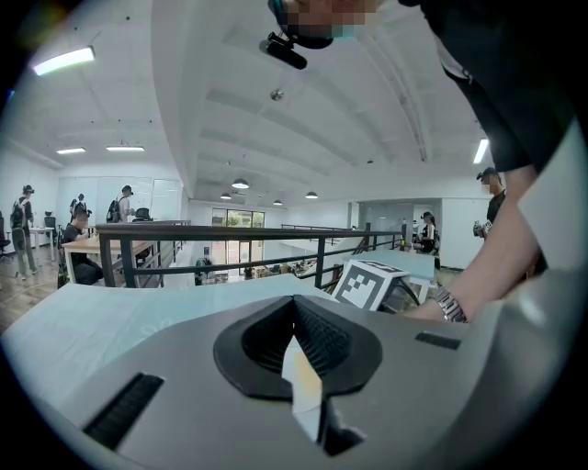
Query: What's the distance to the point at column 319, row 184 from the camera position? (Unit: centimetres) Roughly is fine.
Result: 623 centimetres.
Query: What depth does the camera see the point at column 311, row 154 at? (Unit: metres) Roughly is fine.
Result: 4.48 metres.
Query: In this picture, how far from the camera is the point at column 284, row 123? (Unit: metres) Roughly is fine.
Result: 3.00 metres.
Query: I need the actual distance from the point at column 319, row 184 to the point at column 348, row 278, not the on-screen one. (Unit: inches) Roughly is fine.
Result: 258 inches.
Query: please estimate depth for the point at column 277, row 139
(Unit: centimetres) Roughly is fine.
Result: 363 centimetres.
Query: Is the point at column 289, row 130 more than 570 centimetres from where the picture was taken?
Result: No.
